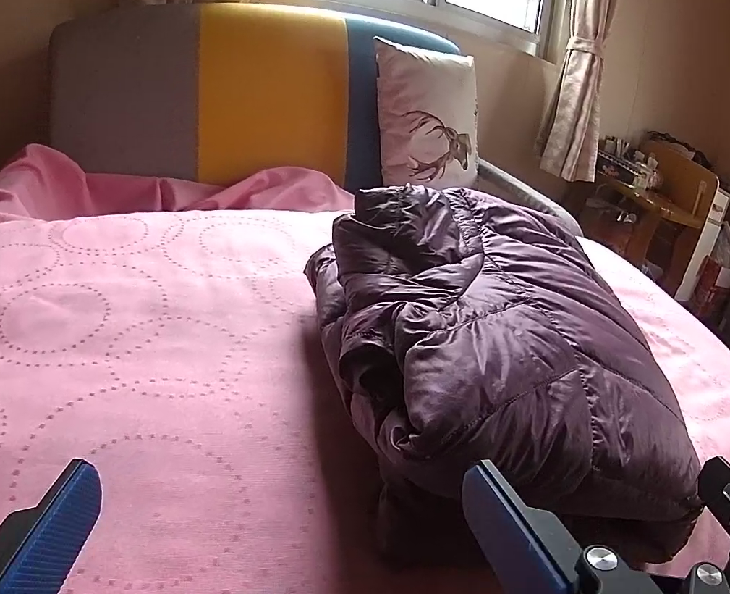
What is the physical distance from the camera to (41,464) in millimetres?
185

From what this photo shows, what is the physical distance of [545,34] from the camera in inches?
61.55

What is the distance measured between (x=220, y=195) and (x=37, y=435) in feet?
2.662

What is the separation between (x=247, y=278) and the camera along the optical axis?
40.2 centimetres

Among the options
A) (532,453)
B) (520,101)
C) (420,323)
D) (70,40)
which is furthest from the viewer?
(520,101)

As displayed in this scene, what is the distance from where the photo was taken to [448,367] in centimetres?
16.2

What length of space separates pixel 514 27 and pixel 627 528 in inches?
73.48

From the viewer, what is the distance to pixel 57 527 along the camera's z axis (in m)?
0.073

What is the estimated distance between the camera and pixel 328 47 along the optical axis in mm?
1040

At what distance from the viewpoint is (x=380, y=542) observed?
189mm

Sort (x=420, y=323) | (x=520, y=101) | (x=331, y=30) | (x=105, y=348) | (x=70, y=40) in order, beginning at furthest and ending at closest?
(x=520, y=101), (x=331, y=30), (x=70, y=40), (x=105, y=348), (x=420, y=323)

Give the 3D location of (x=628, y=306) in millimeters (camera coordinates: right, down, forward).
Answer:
(361, 3, 535)

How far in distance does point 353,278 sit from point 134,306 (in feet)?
0.648

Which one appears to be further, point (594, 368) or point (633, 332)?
point (633, 332)

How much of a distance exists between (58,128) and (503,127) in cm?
151.2

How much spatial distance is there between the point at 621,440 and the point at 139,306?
13.62 inches

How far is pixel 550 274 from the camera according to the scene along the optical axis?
27.2cm

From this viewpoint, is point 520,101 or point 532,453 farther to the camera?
point 520,101

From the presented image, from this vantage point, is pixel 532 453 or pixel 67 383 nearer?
pixel 532 453

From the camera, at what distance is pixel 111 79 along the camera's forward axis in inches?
33.58

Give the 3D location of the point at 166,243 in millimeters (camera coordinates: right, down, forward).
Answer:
(-205, -59, 434)

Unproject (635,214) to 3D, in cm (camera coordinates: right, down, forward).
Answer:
(116.1, -37.1, 163.3)

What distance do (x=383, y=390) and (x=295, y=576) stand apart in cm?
9.5
